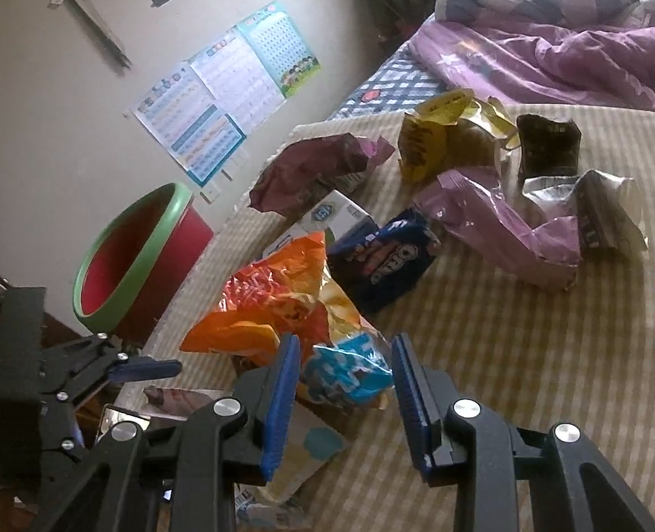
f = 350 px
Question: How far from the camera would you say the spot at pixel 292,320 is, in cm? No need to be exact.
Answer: 18 cm

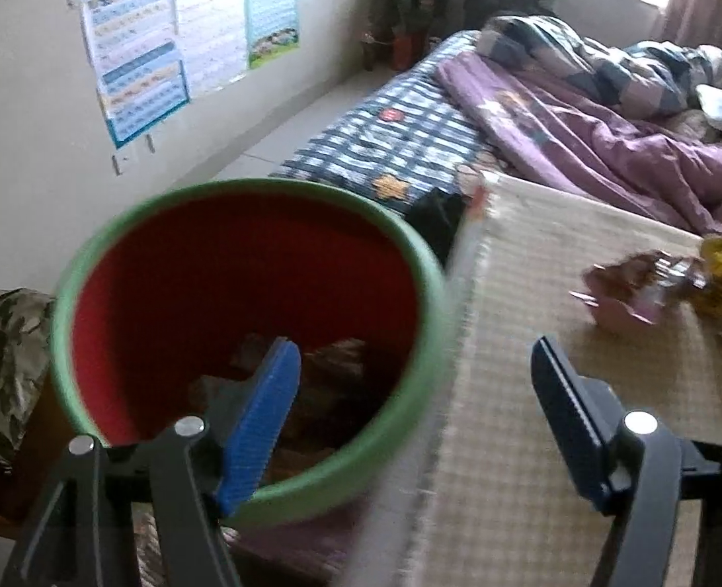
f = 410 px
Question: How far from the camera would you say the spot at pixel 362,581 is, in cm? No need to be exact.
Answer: 18 cm

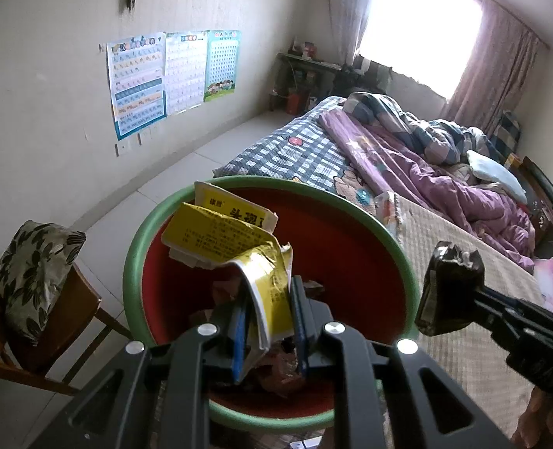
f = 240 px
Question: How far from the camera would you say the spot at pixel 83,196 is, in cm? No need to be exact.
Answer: 101 cm

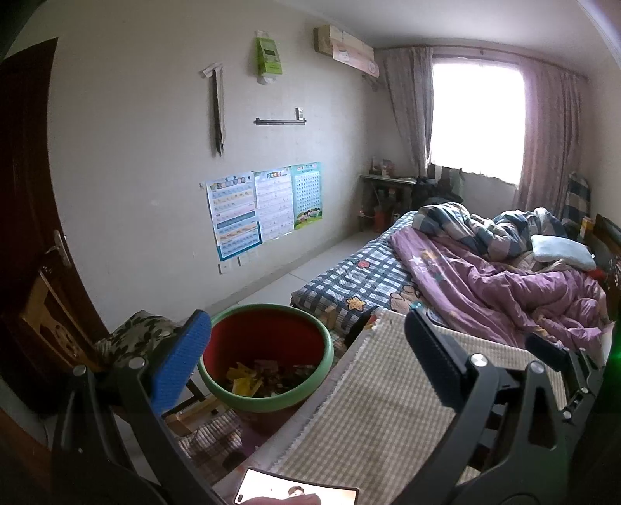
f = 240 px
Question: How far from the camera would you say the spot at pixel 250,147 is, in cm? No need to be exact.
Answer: 158 cm

